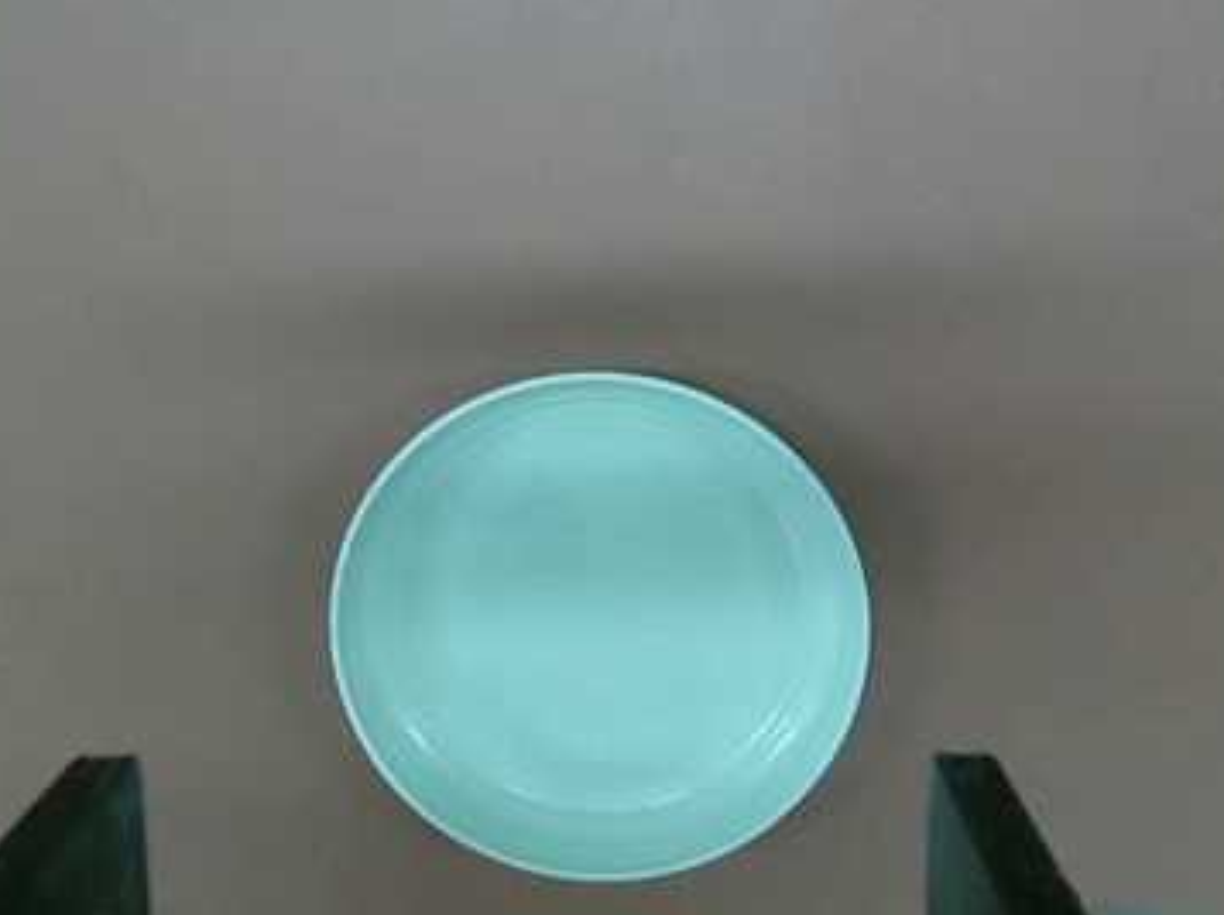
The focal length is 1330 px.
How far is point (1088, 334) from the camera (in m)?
0.488
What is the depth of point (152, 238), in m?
0.492
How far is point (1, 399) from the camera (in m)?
0.503
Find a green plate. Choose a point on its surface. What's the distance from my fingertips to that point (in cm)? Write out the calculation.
Where the fingertips would meet: pixel (540, 784), depth ≈ 16.4 cm
Green plate: pixel (601, 628), depth ≈ 50.7 cm
Forward = object depth - fingertip depth = 50.7 - 16.4 = 34.3 cm
Right of the fingertips ≈ 0.2 cm
Down from the fingertips ≈ 7.0 cm
Distance = √(forward² + right² + down²) = √(34.3² + 0.2² + 7.0²) = 35.0 cm
